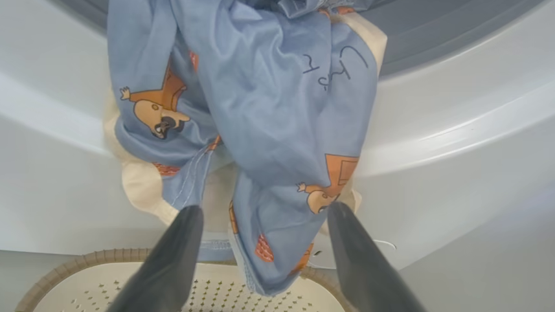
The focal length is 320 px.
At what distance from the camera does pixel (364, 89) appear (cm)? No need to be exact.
Roughly 17 cm from the viewpoint.

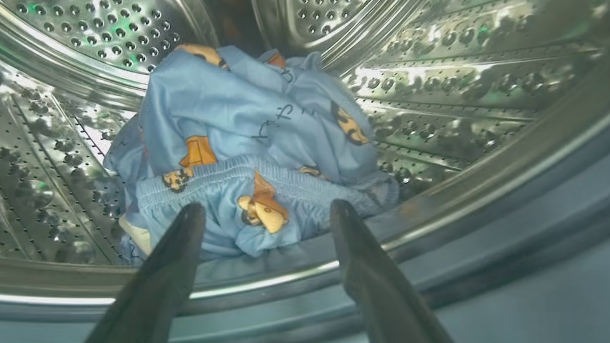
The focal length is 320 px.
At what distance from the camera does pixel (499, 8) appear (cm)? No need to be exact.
Roughly 24 cm from the viewpoint.

